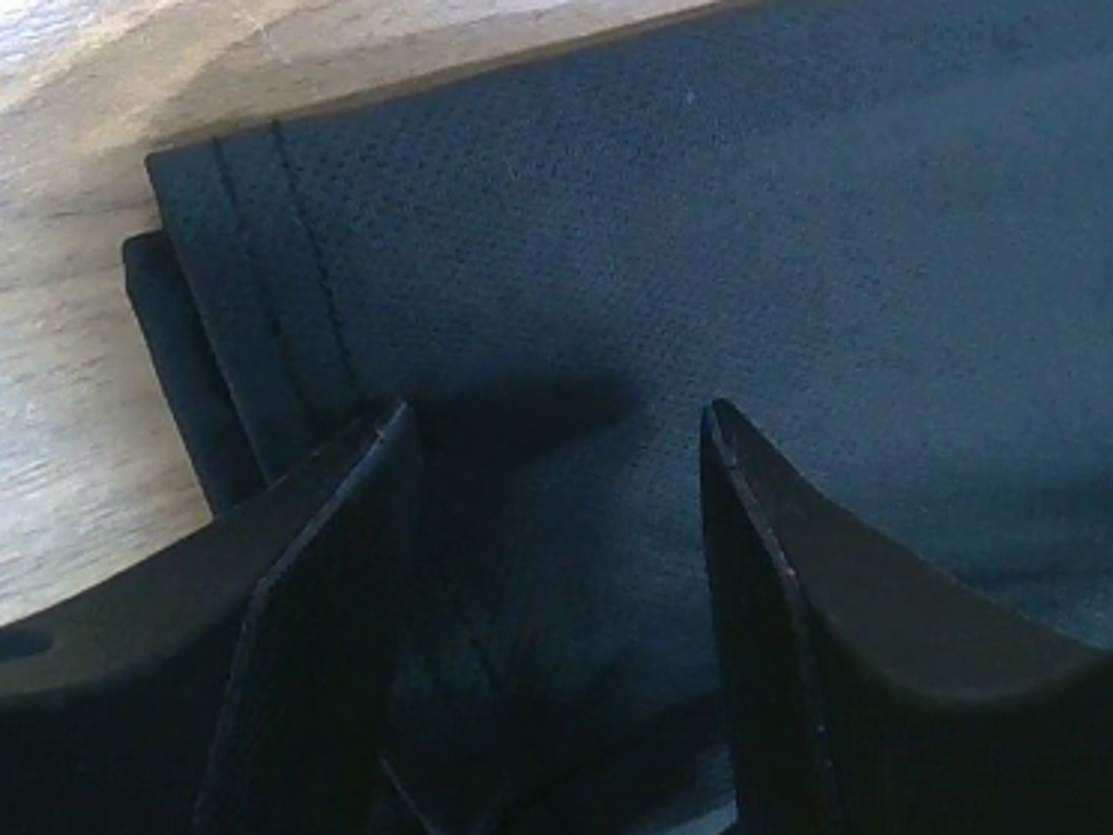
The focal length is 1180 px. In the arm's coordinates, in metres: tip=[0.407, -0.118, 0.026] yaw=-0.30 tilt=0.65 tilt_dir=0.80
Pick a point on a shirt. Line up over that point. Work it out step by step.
Shirt: pixel (893, 234)
Spot straight below the gripper: (535, 405)
Error right in the image ≈ 0.053 m
Error up in the image ≈ 0.018 m
Image right, in the arm's axes = (cos(yaw), sin(yaw)) = (cos(-0.30), sin(-0.30)) = (0.955, -0.296)
Image up, in the arm's axes = (-sin(yaw), cos(yaw)) = (0.296, 0.955)
Move = error right × image right + error up × image up = 0.053 × (0.955, -0.296) + 0.018 × (0.296, 0.955) = (0.056, 0.002) m
New position = tip + move = (0.407, -0.118) + (0.056, 0.002) = (0.463, -0.116) m
Distance to move = √(0.056² + 0.002²) = 0.056 m
Lined up before moving (within 0.02 m)? 0.056 ≥ 0.02, so no
